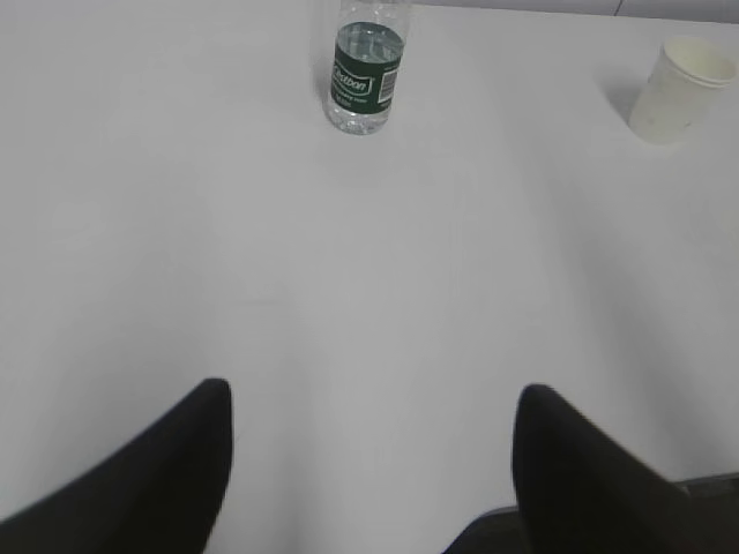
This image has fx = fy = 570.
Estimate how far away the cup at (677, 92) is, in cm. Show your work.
True size ≈ 6.1 cm
Edges: (652, 72), (704, 113)
Apparent size = √((704 − 652)² + (113 − 72)²) = 66 px
Depth = focal length × true size / apparent size = 570 × 6.1 / 66 = 52.7 cm
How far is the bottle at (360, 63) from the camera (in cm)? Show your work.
True size ≈ 5.3 cm
Edges: (335, 60), (397, 69)
Apparent size = √((397 − 335)² + (69 − 60)²) = 63 px
Depth = focal length × true size / apparent size = 570 × 5.3 / 63 = 48.0 cm
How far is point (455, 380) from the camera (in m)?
0.379
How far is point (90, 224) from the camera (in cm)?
41.4
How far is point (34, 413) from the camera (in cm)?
32.6
